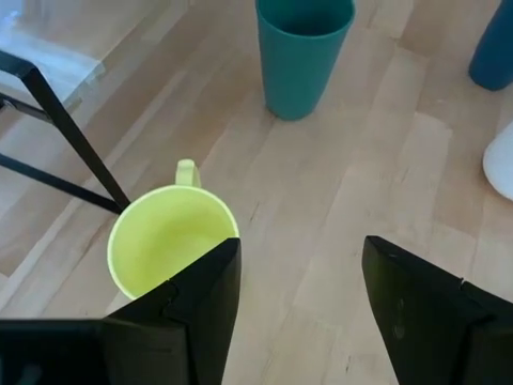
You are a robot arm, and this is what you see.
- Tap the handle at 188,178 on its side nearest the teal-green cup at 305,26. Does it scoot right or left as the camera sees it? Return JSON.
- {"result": "left"}
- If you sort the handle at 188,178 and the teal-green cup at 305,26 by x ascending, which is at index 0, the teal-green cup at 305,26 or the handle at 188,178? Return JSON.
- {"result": "the handle"}
